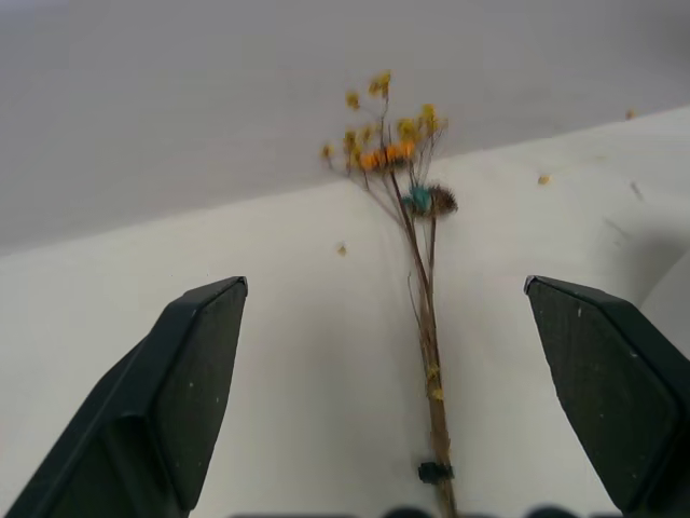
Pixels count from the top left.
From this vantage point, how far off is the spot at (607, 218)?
26.4 centimeters.

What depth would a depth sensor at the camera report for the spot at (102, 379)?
6.5 centimeters.

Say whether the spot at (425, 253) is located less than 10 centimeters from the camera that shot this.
Nope.

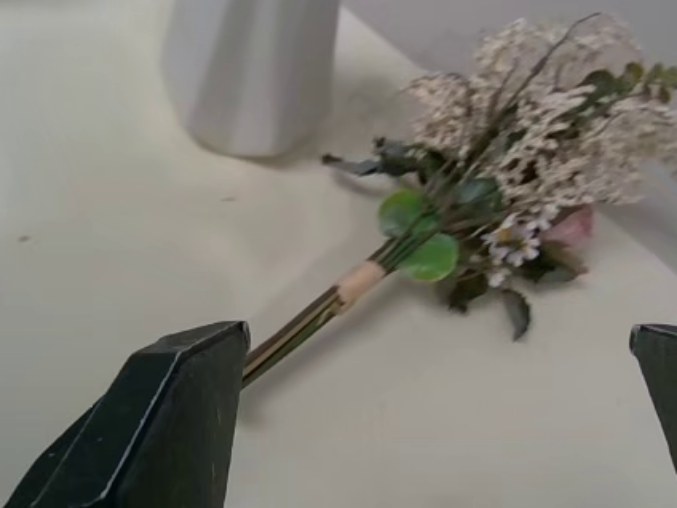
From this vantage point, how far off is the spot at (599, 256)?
33.8 centimeters.

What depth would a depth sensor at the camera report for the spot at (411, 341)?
28.0 centimeters.

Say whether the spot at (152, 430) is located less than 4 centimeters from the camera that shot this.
Nope.

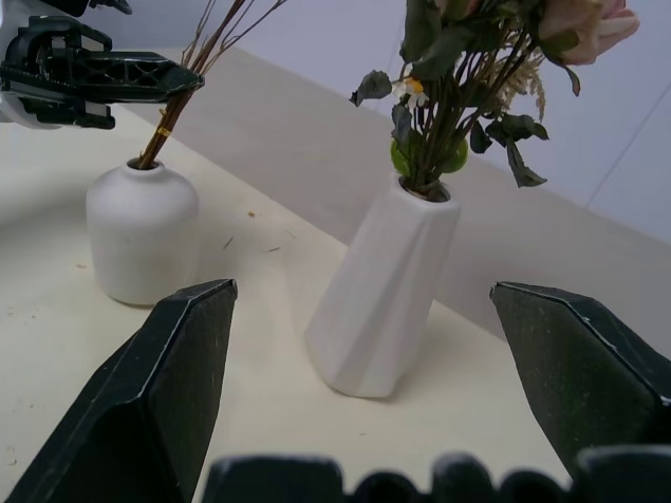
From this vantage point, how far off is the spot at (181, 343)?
6.8 centimeters.

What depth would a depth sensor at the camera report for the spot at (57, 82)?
22.8 centimeters.

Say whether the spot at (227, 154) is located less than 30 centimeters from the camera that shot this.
Nope.

